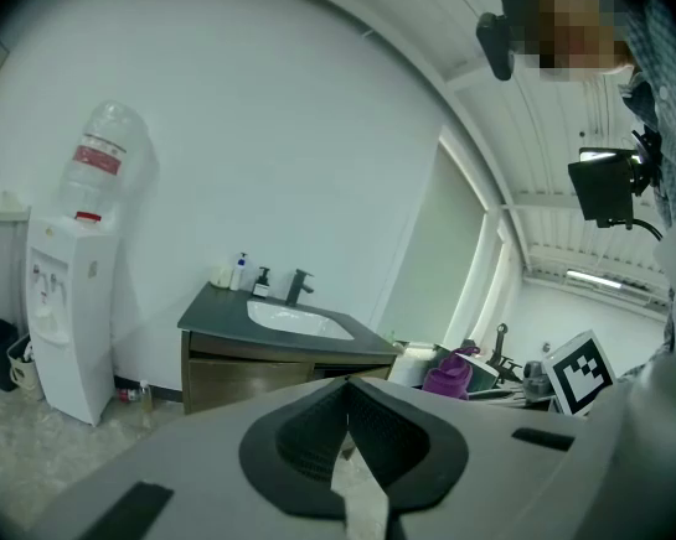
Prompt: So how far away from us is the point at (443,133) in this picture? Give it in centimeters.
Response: 148.7

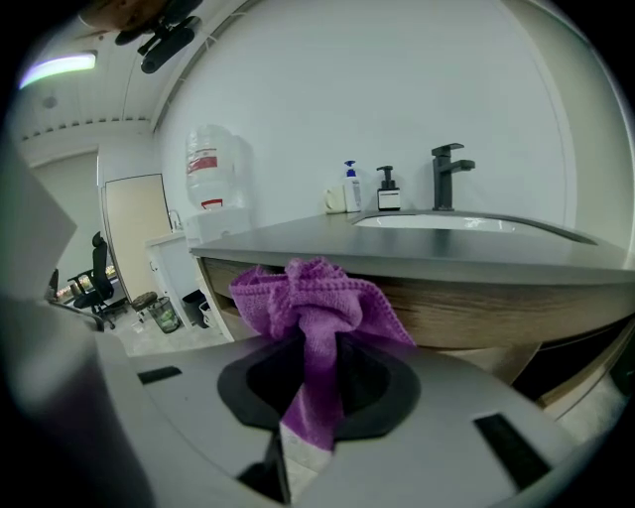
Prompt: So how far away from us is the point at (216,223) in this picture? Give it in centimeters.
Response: 63.2

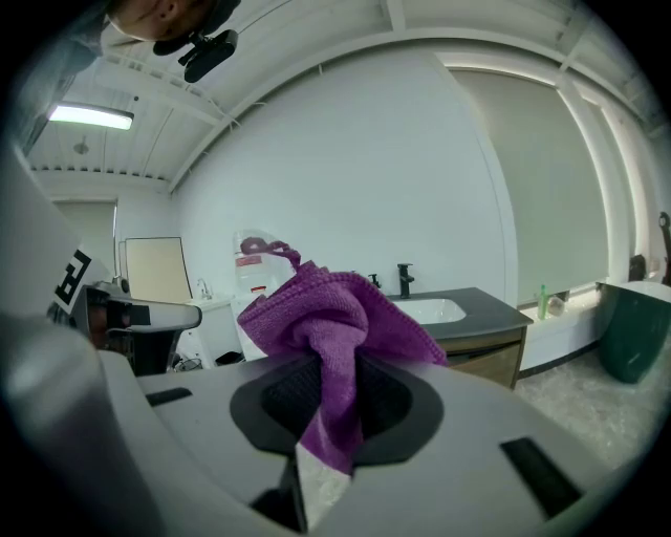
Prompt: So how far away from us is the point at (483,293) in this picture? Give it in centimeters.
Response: 61.4

